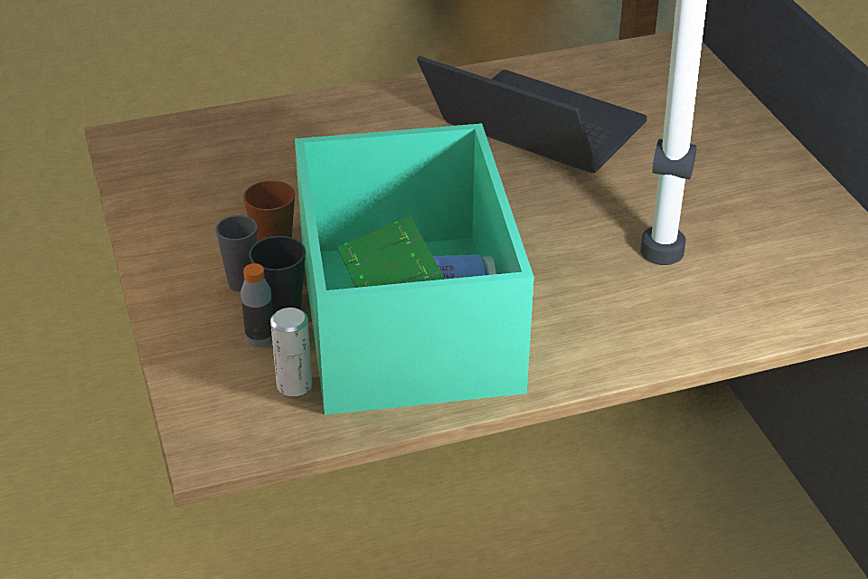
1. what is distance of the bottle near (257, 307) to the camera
About 6.9 ft.
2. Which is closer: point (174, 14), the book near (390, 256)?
The book near (390, 256).
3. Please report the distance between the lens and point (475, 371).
About 6.6 ft.
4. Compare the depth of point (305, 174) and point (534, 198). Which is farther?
Point (534, 198).
